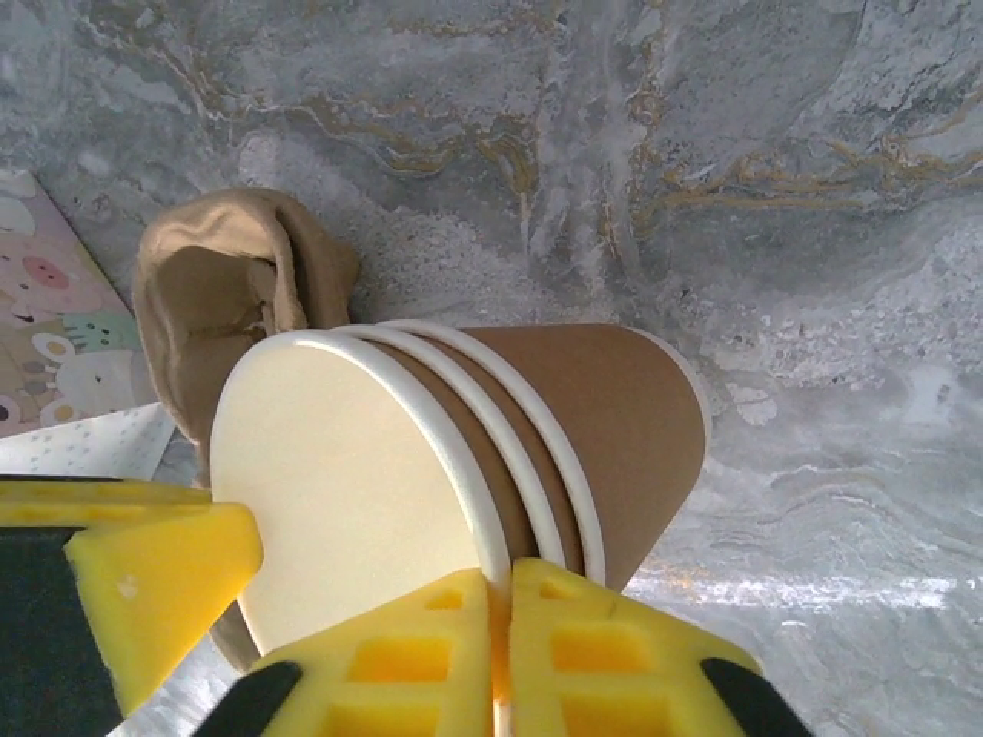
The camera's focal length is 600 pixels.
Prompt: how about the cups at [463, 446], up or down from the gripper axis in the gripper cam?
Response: Go up to aim at the cups at [463, 446].

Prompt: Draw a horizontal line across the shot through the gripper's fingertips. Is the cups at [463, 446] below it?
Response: No.

